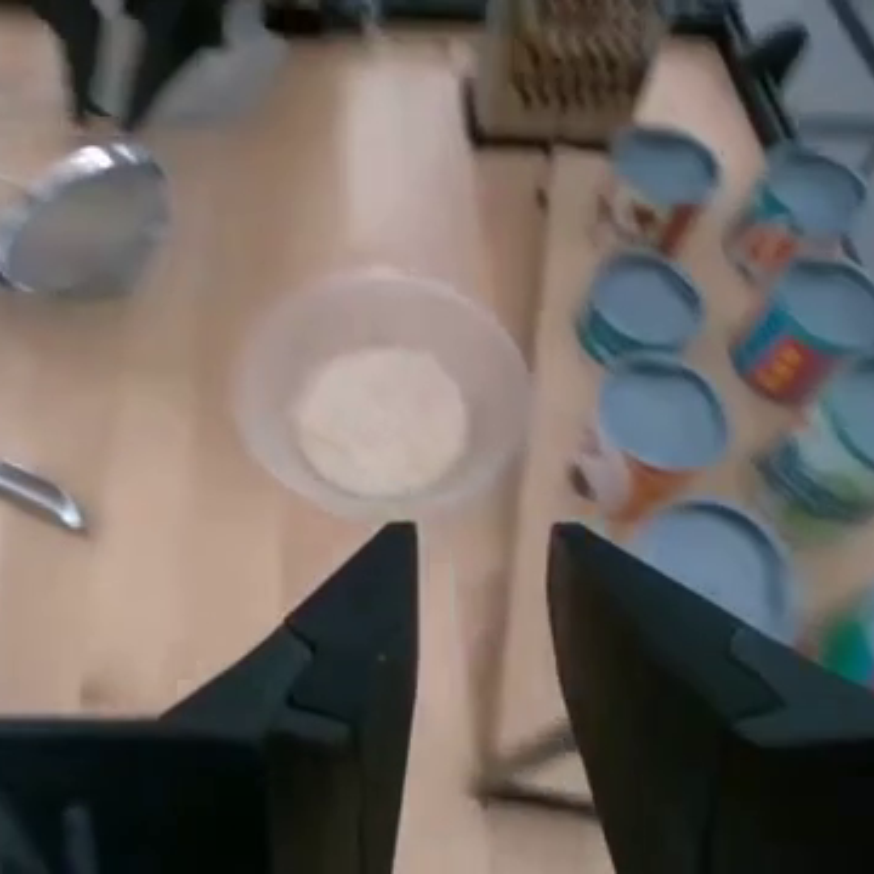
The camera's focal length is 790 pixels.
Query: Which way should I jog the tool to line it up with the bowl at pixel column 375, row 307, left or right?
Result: Left.
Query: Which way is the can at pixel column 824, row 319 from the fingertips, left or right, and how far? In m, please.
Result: 0.207 meters right.
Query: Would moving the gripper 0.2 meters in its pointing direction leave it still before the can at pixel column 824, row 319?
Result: Yes.
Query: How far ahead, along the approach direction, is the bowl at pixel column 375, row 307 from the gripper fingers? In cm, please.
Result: 36.8 centimeters.
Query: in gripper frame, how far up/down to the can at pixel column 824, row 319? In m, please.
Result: 0.031 meters down.
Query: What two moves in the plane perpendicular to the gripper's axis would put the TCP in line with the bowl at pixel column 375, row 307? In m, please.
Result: 0.032 meters left and 0.036 meters down.
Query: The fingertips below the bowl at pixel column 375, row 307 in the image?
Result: Yes.
